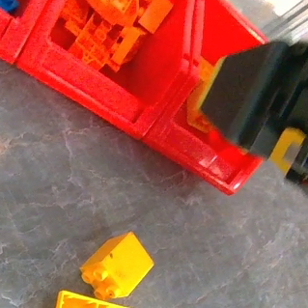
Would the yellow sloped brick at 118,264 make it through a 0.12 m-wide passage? Yes
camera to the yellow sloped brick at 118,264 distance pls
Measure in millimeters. About 273 mm
